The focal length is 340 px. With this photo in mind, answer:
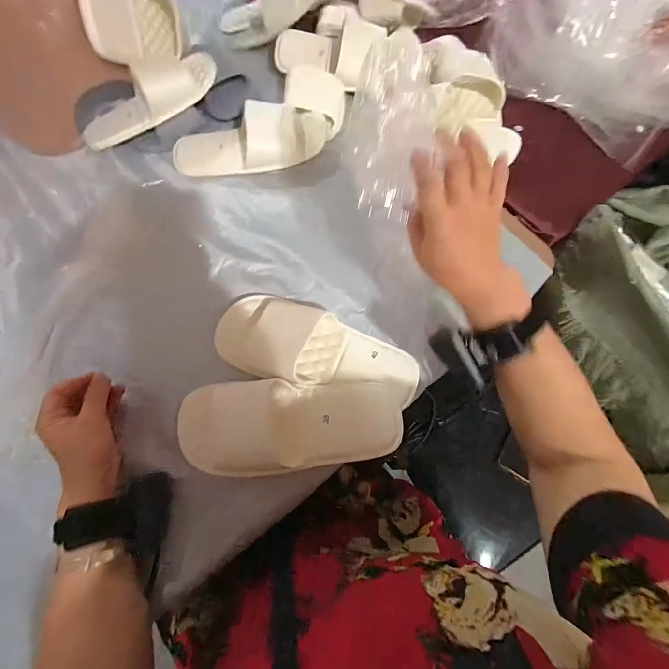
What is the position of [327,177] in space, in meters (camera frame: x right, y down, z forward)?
(-0.012, -0.248, 0.529)

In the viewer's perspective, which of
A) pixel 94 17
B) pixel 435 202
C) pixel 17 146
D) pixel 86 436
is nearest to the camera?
pixel 435 202

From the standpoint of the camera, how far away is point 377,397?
1.332 feet

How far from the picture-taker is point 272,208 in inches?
20.48

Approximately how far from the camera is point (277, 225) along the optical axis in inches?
20.36

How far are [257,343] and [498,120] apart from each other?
0.590 meters

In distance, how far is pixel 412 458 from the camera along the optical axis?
610 millimetres

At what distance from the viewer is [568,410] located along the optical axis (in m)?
0.303

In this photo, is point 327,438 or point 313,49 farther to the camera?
point 313,49

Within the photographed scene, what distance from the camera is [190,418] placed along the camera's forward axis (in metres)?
0.383

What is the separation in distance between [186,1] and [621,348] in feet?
3.330

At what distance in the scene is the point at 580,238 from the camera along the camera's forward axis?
54.4cm

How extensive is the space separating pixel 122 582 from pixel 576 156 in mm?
886

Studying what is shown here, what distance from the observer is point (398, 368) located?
0.420 metres

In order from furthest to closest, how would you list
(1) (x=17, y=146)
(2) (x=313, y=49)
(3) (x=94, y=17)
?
(2) (x=313, y=49) → (1) (x=17, y=146) → (3) (x=94, y=17)

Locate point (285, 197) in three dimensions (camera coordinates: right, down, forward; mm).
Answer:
(-77, -214, 526)

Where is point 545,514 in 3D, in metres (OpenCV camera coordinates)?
(0.192, 0.163, 0.306)

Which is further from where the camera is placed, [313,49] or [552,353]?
[313,49]

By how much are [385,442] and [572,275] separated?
464 mm

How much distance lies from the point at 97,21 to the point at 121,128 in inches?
4.88

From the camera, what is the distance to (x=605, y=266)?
525mm

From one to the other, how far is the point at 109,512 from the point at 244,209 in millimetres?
419

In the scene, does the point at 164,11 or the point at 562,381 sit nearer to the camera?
the point at 562,381
